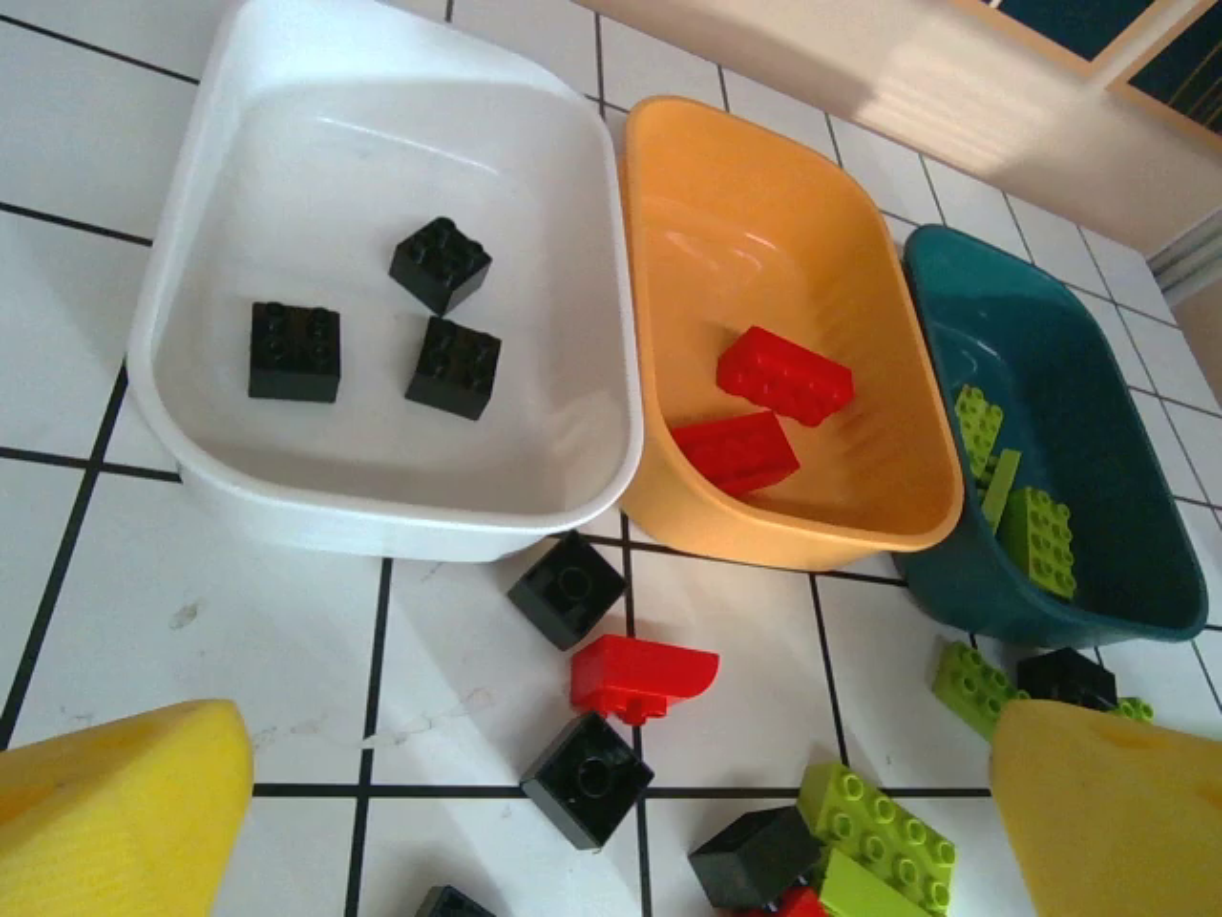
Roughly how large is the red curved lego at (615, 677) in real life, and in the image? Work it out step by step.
Actual size ≈ 4.7 cm
Edges: (572, 669), (697, 694)
Apparent size = √((697 - 572)² + (694 - 669)²) = 127 px
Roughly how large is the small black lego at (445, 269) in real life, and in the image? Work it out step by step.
Actual size ≈ 3.5 cm
Edges: (407, 237), (471, 291)
Apparent size = √((471 - 407)² + (291 - 237)²) = 84 px
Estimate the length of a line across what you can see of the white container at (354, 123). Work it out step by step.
Actual size ≈ 16.2 cm
Edges: (159, 230), (635, 349)
Apparent size = √((635 - 159)² + (349 - 230)²) = 491 px
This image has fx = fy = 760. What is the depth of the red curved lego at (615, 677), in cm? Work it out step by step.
Depth = focal length · actual size / apparent size = 760 · 4.7 / 127 = 28.1 cm
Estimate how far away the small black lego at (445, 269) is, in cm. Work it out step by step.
Depth = focal length · actual size / apparent size = 760 · 3.5 / 84 = 31.7 cm
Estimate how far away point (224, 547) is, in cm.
25.8
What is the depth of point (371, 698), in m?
0.255
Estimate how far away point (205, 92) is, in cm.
26.2
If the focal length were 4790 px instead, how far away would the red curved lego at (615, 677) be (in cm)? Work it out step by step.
Depth = focal length · actual size / apparent size = 4790 · 4.7 / 127 = 177.3 cm
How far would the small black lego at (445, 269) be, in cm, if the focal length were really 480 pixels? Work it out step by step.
Depth = focal length · actual size / apparent size = 480 · 3.5 / 84 = 20.0 cm
